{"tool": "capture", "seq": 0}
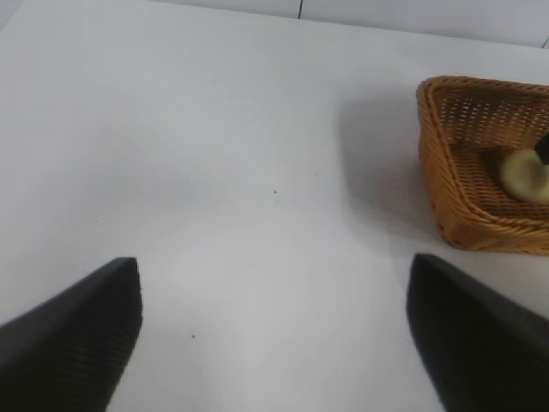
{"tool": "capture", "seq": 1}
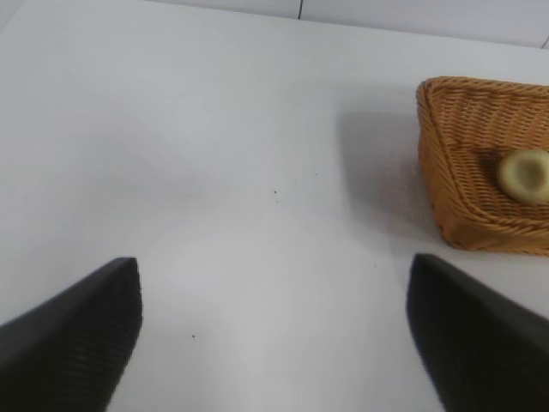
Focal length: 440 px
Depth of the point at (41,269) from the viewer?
about 0.388 m

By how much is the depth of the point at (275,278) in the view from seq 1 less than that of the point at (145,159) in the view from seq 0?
0.065 m

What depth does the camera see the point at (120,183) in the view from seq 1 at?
about 0.449 m

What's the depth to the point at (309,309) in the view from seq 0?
about 0.392 m

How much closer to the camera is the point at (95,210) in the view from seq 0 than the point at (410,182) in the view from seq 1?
0.067 m

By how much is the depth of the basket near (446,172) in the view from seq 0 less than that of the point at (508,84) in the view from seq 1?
0.076 m

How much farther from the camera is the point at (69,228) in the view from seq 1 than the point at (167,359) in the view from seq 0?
0.057 m

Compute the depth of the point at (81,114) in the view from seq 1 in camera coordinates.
about 0.501 m

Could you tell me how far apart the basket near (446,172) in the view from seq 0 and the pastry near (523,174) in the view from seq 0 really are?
about 0.107 m

